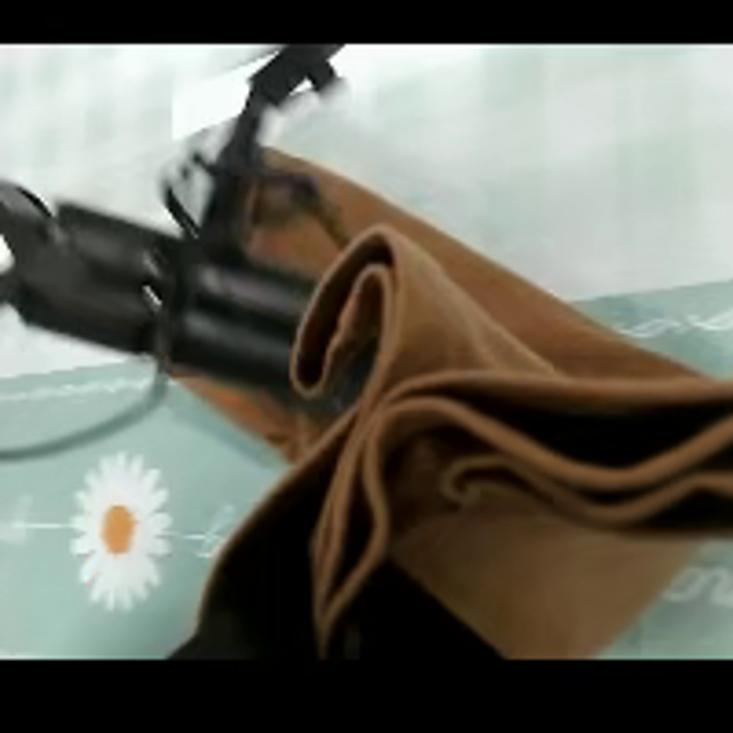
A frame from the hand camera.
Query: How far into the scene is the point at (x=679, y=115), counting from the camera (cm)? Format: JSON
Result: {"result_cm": 42.9}
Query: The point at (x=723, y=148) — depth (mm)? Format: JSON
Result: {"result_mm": 414}
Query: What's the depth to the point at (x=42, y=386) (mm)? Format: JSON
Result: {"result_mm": 722}
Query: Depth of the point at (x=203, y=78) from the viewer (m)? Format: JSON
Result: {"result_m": 0.640}
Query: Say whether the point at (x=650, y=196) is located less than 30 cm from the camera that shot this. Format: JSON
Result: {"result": false}
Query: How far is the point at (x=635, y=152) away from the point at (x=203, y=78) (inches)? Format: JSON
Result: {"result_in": 13.6}
